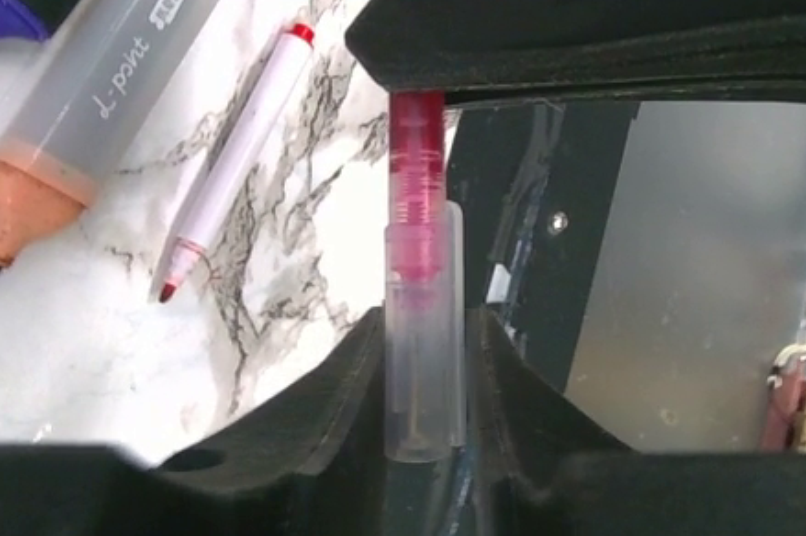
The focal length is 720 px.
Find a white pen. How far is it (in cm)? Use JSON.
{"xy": [199, 226], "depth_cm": 19.4}
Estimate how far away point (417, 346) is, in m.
0.118
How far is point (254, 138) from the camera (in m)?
0.202
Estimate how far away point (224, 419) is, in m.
0.214
